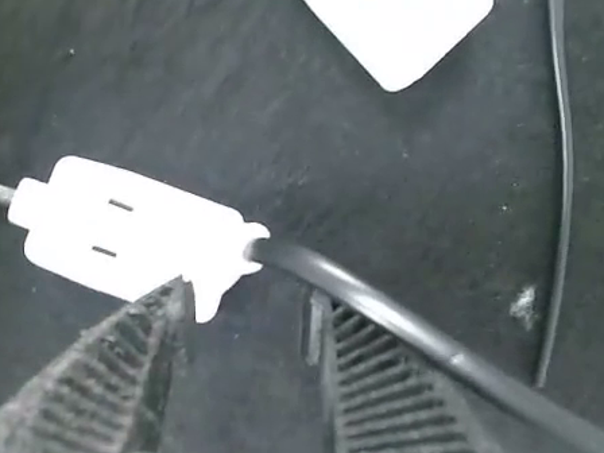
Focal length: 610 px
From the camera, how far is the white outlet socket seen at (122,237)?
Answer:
5.8 in
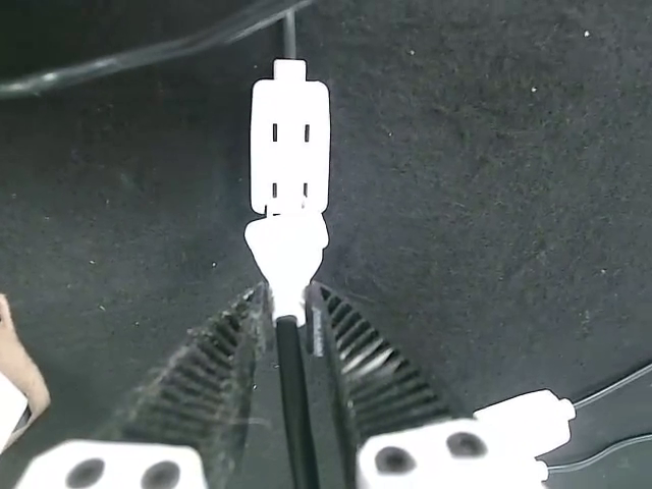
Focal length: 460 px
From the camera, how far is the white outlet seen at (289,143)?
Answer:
6.9 in
